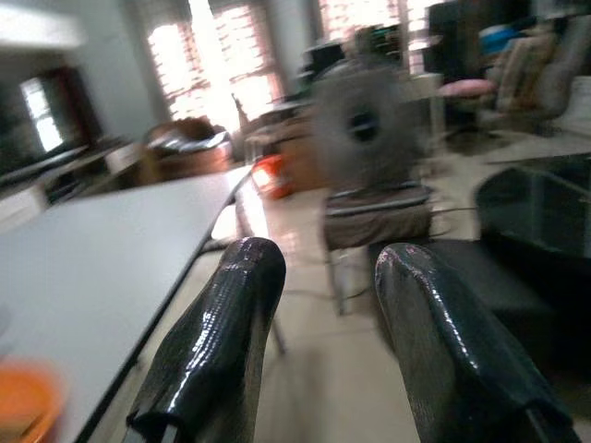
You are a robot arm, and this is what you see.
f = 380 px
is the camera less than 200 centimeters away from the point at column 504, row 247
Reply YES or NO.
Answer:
YES.
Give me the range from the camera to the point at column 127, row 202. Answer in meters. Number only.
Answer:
1.07
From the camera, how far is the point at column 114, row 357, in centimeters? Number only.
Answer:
45
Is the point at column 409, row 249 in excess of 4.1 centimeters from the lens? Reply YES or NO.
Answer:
YES.
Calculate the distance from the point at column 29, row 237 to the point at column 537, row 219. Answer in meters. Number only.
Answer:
1.34
